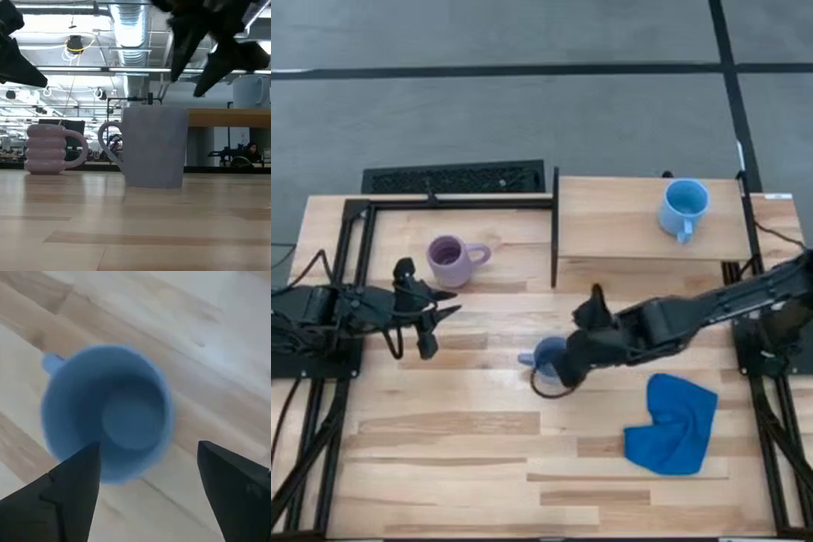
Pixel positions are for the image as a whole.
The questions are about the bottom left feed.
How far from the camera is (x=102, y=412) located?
245mm

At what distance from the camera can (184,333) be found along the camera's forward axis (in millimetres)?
243

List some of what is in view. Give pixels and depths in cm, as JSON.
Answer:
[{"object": "slate grey-blue mug", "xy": [106, 410], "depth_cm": 24.8}]

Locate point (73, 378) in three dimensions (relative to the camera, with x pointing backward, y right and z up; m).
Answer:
(-0.171, -0.044, 0.020)

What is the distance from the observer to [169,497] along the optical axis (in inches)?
9.21

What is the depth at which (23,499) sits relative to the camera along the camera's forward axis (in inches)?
2.24

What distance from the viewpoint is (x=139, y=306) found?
0.256m

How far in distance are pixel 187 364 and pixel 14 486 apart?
0.233 meters

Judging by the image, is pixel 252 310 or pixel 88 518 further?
pixel 252 310

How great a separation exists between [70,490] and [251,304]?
23.9cm

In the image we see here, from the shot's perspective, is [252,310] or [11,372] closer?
[252,310]

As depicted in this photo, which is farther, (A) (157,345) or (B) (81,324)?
(B) (81,324)

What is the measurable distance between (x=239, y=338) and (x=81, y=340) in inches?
6.34

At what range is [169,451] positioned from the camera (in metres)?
0.237

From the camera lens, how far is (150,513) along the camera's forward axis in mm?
237

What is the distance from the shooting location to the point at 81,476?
0.075m

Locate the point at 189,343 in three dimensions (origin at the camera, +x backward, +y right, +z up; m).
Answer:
(-0.241, 0.052, 0.061)

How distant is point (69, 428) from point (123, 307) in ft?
0.491
